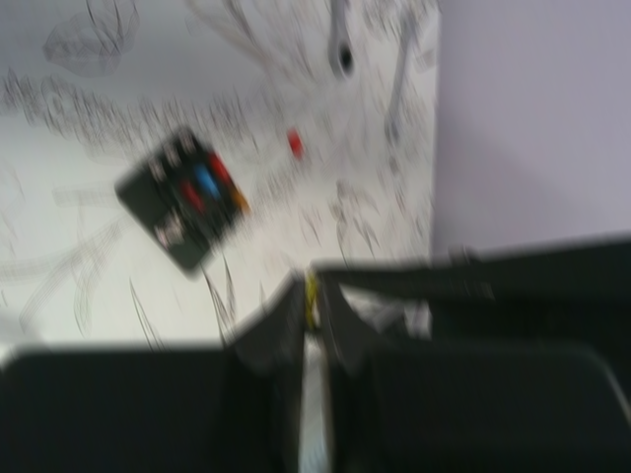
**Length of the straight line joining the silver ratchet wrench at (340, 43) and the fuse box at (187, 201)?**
Roughly 0.252m.

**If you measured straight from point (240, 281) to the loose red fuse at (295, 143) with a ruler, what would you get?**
Roughly 0.141m.

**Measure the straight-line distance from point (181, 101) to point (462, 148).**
Roughly 0.552m.

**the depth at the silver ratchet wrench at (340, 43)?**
Roughly 0.399m.

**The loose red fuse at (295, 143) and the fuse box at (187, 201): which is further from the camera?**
The loose red fuse.

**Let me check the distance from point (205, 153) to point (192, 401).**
Roughly 0.253m.

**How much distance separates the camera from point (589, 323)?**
Roughly 0.144m.

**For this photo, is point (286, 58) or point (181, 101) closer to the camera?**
Point (181, 101).

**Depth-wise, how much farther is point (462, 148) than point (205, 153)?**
Roughly 0.418m.

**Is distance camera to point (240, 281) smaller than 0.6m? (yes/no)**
Yes.

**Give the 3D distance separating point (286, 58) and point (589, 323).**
Roughly 0.313m.

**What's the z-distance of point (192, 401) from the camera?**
Roughly 0.036m.

